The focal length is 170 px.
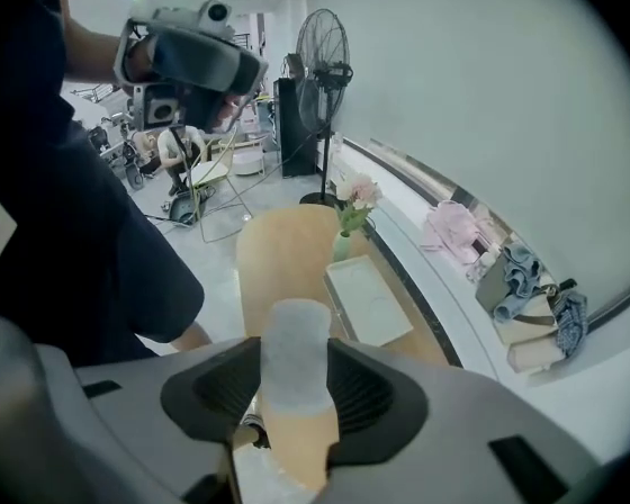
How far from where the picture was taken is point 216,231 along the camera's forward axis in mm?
1301

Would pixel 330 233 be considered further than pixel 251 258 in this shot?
Yes

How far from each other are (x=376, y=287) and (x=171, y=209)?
6.152 feet

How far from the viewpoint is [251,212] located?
4.836 feet

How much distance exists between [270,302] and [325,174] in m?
1.199

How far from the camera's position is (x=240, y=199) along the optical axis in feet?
5.078

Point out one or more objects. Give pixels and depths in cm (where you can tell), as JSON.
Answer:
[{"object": "cotton swab container", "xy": [296, 357], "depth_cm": 10.1}, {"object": "standing fan", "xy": [321, 70]}]

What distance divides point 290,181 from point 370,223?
3.548 feet

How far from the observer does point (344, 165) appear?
1.405 meters

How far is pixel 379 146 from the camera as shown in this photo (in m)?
1.317

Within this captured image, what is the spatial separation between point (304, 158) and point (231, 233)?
121.8cm

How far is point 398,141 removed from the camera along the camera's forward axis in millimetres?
1028

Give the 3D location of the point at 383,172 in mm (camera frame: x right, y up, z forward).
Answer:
(564, 647, 1295)

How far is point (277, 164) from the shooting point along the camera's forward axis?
7.145 ft

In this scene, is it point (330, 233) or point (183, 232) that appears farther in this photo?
point (183, 232)

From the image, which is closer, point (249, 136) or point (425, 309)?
point (425, 309)

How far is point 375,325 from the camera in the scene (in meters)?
0.395

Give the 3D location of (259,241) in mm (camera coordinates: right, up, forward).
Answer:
(-219, 43, 647)
